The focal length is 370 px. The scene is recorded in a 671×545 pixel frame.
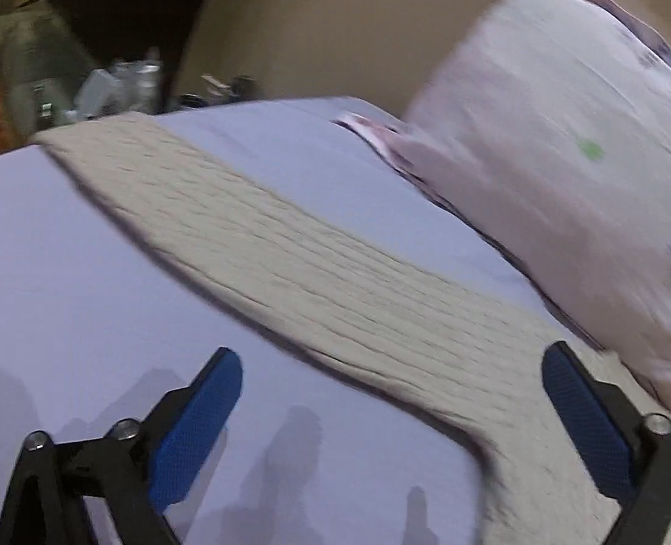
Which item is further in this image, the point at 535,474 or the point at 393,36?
the point at 393,36

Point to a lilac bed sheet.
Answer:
(61,273)

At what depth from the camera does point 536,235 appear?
294 mm

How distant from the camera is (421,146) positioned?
0.35 meters

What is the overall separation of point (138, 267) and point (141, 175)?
0.209 feet

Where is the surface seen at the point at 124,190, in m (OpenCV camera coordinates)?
(-0.119, -0.042, 0.182)

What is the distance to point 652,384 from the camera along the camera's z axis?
0.28 m

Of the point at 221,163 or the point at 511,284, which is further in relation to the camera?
the point at 511,284

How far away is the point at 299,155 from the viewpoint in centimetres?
29.9

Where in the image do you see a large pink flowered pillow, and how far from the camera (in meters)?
[608,188], 0.263 meters

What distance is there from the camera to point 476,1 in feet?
1.24

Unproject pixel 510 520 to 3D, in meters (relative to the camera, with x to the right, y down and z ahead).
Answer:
(0.080, 0.126, 0.142)

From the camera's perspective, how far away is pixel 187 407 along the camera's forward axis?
3.27 inches

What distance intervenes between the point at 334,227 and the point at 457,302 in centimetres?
9.7

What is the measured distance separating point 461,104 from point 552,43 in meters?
0.13

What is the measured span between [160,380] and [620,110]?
1.343 ft

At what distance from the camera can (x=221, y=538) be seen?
0.10 m

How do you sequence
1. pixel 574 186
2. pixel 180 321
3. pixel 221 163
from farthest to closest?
pixel 574 186 → pixel 221 163 → pixel 180 321

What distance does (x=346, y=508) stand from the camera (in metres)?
0.13
